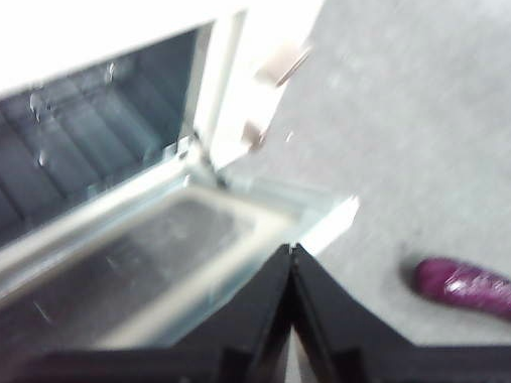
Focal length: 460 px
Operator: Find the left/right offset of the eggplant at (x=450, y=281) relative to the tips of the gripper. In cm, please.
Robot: 13.3 cm right
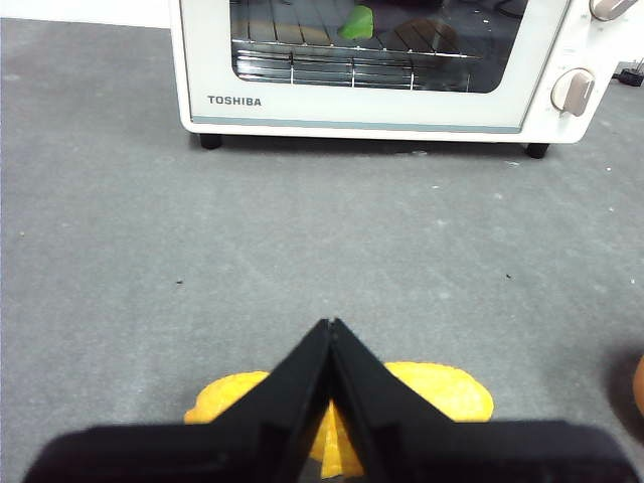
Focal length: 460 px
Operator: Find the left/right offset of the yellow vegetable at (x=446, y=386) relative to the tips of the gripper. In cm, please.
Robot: 4.7 cm right
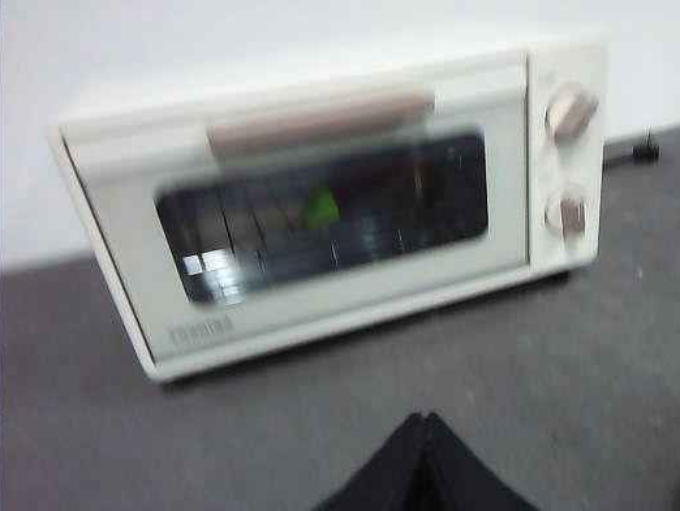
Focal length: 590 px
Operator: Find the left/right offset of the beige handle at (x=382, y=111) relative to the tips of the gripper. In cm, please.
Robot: 2.5 cm left
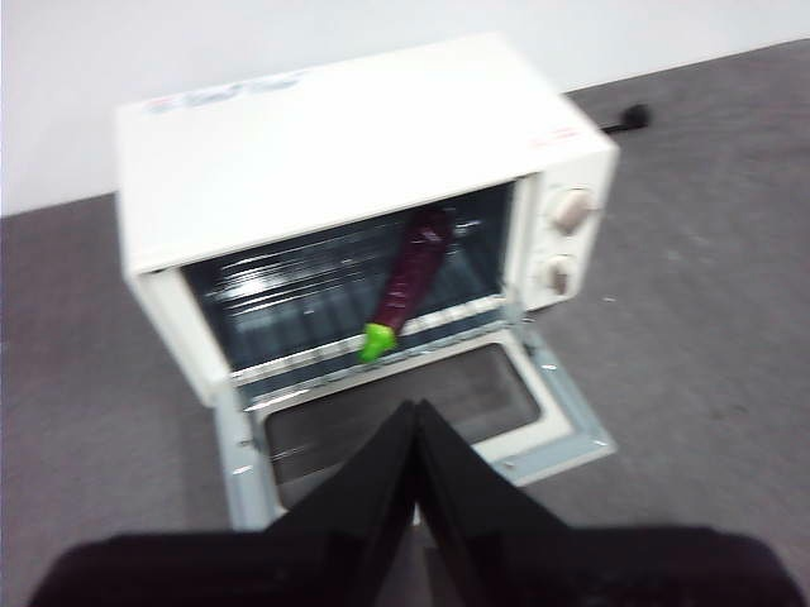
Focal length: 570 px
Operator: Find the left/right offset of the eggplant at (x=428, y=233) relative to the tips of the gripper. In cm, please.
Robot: 1.1 cm right
